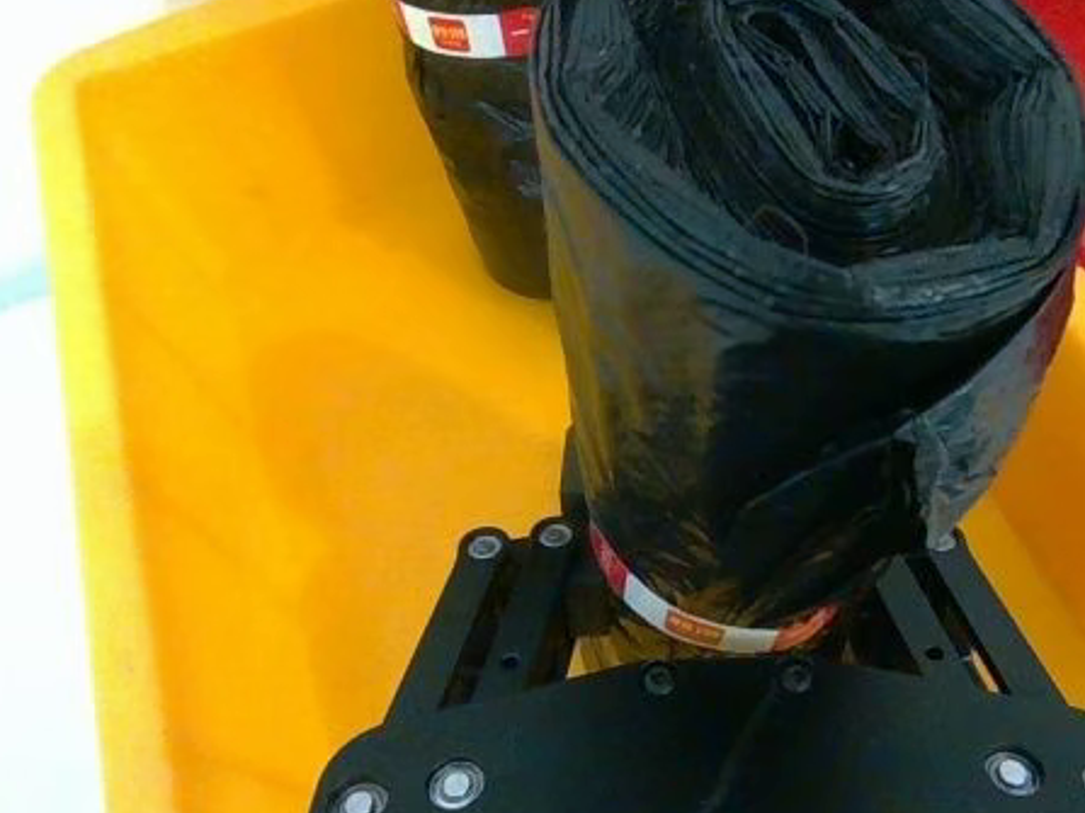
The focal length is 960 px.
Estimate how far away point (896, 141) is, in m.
0.087
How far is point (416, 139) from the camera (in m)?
0.266
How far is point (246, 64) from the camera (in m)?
0.231
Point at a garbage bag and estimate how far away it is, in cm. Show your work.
Position in the image: (814, 137)
Opposite edges: (553, 292), (1077, 239)
Size in the image = √((1077 − 553)² + (292 − 239)²) = 527 px
Actual size ≈ 4.7 cm
Distance from the camera = focal length × actual size ÷ size in the image = 960 × 4.7 ÷ 527 = 8.6 cm
